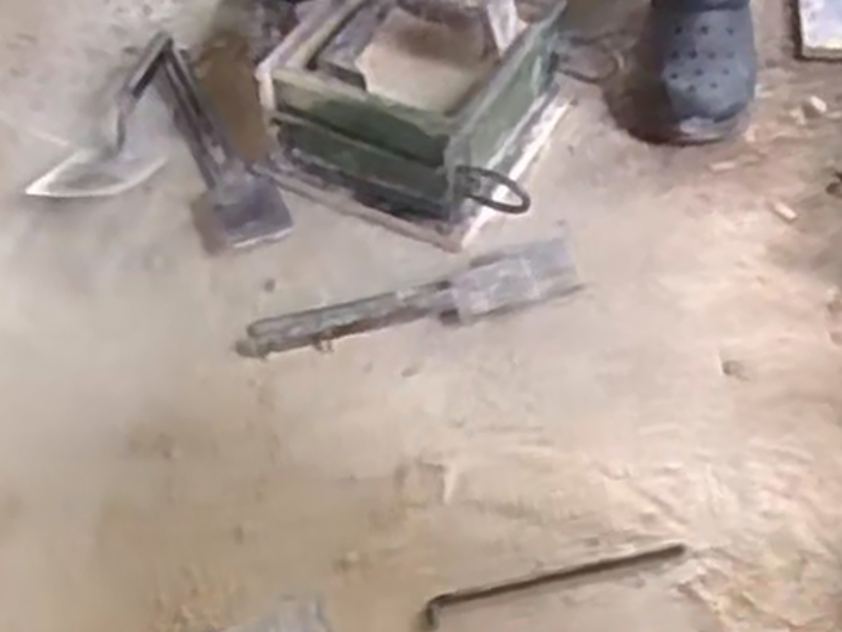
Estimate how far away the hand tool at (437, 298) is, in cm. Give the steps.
Edge pixels: (241, 354), (573, 259)
Physical size parallel to the image plane ≈ 33.0 cm
Size in the image = √((573 - 241)² + (354 - 259)²) = 345 px
Focal length ≈ 1270 px
Depth = focal length · physical size / size in the image = 1270 · 33.0 / 345 = 121.5 cm
